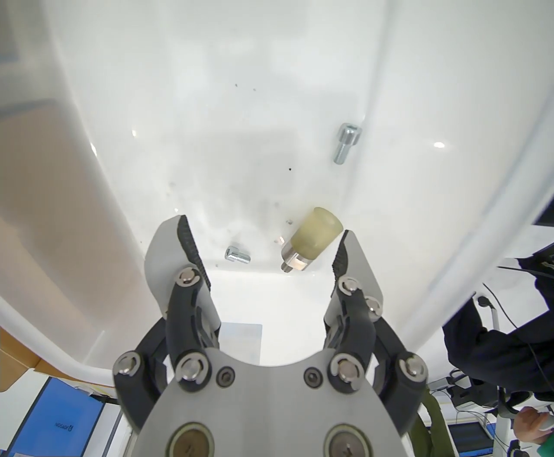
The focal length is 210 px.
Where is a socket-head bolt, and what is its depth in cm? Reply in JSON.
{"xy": [345, 143], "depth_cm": 12.3}
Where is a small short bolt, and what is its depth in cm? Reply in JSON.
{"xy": [238, 255], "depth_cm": 18.3}
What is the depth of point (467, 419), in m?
2.475
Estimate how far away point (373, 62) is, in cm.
9.9
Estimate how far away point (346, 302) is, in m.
0.084
